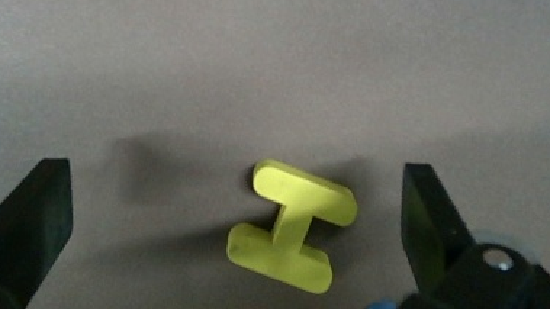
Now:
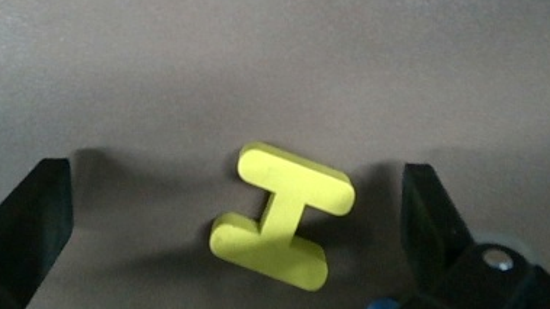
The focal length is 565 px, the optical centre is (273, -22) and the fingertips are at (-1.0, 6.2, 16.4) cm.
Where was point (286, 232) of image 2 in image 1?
[296, 242]
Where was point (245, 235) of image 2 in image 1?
[259, 244]
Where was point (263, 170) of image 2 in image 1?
[275, 185]
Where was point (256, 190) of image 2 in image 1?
[268, 202]
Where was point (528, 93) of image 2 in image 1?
[512, 116]
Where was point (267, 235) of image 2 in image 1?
[279, 244]
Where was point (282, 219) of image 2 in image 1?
[292, 230]
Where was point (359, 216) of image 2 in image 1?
[357, 223]
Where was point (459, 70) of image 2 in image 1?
[451, 95]
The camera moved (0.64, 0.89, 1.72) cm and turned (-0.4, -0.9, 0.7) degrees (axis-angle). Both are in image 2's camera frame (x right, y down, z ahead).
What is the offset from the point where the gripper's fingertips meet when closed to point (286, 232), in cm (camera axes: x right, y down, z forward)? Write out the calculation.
In image 1: (296, 242)
Lens distortion: small
With the camera's turn undone = (296, 242) rotated by (0.4, 0.9, -0.7) degrees = (308, 237)
Parallax in x = 308 - 286 = 22 px
Pixels from centre = 308 - 273 = 35 px
Depth = (focal length · move right - pixels from centre · move ahead) / parallax = (565 · 0.64 - 35 · 1.72) / 22 = (361.6 - 60.2) / 22 = 301.4 / 22 = 13.7 cm
Right of the camera = (x - centre x) · depth / focal length = (286 - 273) · 13.7 / 565 = 0.3 cm
Down from the camera = (y - centre y) · depth / focal length = (232 - (-22)) · 13.7 / 565 = 6.2 cm
From the fingertips = (right, down, depth) - fingertips = (0.3, 6.2, 13.7) - (-1.0, 6.2, 16.4) = (1.3, 0.0, -2.7) cm
Between the fingers? maybe
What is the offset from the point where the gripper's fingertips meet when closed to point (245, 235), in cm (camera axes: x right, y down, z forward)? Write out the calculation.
In image 1: (259, 244)
Lens distortion: small
With the camera's turn undone = (259, 244) rotated by (0.4, 0.9, -0.7) degrees = (271, 239)
Parallax in x = 271 - 245 = 26 px
Pixels from centre = 271 - 273 = -2 px
Depth = (focal length · move right - pixels from centre · move ahead) / parallax = (565 · 0.64 - (-2) · 1.72) / 26 = (361.6 - (-3.44)) / 26 = 365.04 / 26 = 14.0 cm
Right of the camera = (x - centre x) · depth / focal length = (245 - 273) · 14.0 / 565 = -0.7 cm
Down from the camera = (y - centre y) · depth / focal length = (235 - (-22)) · 14.0 / 565 = 6.4 cm
From the fingertips = (right, down, depth) - fingertips = (-0.7, 6.4, 14.0) - (-1.0, 6.2, 16.4) = (0.3, 0.2, -2.4) cm
Between the fingers? yes
